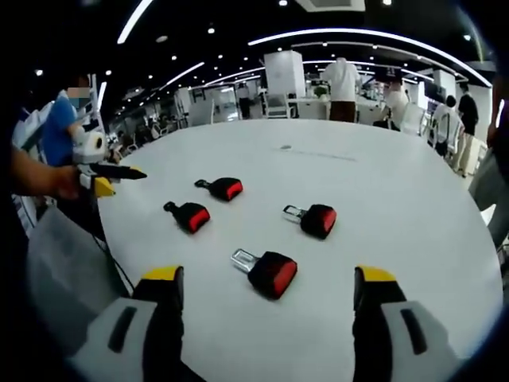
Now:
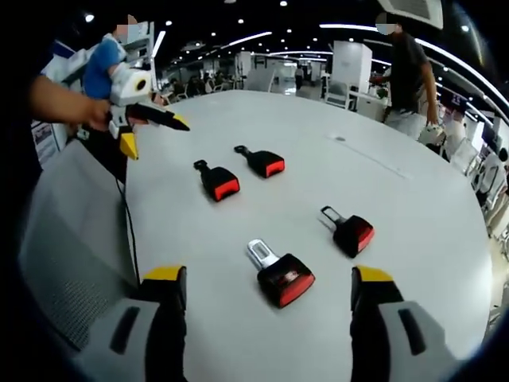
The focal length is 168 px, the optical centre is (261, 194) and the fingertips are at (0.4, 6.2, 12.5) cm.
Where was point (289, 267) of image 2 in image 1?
[272, 262]
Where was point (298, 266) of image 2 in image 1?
[279, 258]
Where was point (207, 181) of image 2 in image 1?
[179, 218]
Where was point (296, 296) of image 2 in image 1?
[287, 284]
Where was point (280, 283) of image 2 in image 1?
[270, 278]
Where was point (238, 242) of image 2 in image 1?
[222, 258]
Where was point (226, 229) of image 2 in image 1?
[208, 252]
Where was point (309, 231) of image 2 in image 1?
[279, 230]
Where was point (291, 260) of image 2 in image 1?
[272, 256]
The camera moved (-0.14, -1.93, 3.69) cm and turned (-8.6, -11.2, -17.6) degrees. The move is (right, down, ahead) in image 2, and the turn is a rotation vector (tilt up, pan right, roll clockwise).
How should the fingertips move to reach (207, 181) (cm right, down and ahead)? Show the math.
Same point in image 1: (179, 218)
Lens distortion: too large to triangulate
Depth ≈ 27.9 cm
Right of the camera ≈ -9.4 cm
Down from the camera ≈ -2.2 cm
From the fingertips = (right, down, depth) − fingertips = (-9.4, -2.2, 27.9) − (0.4, 6.2, 12.5) = (-9.8, -8.4, 15.4) cm
If I closed now, would that point be between the fingertips? no
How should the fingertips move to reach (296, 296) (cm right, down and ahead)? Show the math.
Same point in image 1: (287, 284)
Lens distortion: too large to triangulate
Depth ≈ 14.8 cm
Right of the camera ≈ 3.6 cm
Down from the camera ≈ 10.5 cm
From the fingertips = (right, down, depth) − fingertips = (3.6, 10.5, 14.8) − (0.4, 6.2, 12.5) = (3.2, 4.3, 2.3) cm
If I closed now, would that point be between the fingertips? no
